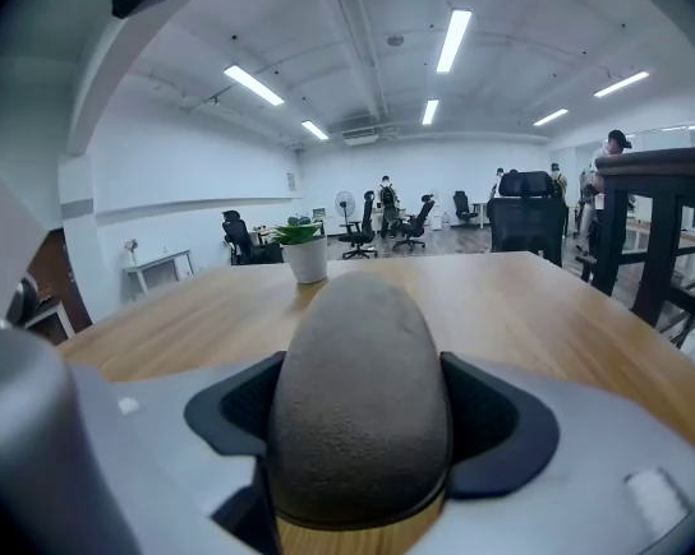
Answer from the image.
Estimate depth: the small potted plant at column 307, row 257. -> Roughly 0.40 metres from the viewpoint.
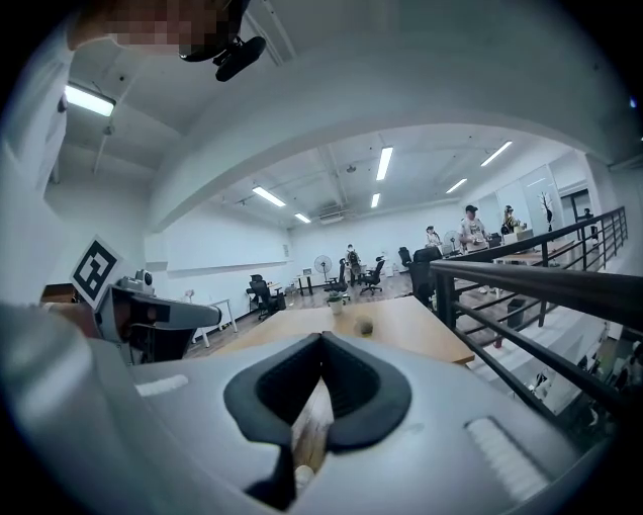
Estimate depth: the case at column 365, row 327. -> Roughly 0.72 metres from the viewpoint.
